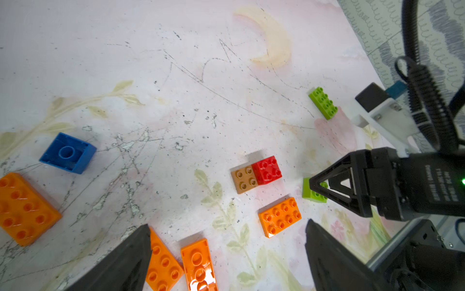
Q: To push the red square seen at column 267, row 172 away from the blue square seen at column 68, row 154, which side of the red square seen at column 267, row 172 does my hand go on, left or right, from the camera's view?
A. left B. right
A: A.
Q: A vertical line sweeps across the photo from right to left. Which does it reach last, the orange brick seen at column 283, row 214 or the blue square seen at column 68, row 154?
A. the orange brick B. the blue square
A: B.
